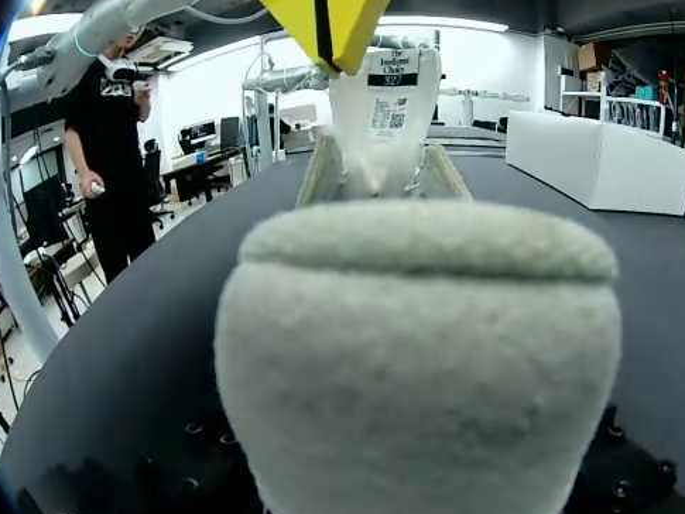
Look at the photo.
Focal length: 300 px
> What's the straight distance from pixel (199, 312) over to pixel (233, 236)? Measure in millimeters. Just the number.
159
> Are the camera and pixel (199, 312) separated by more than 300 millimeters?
no
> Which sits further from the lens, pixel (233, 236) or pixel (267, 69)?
pixel (267, 69)
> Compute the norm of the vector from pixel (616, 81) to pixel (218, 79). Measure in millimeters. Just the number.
5817
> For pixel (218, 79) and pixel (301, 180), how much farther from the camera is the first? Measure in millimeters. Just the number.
3481
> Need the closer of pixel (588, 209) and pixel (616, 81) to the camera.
pixel (588, 209)
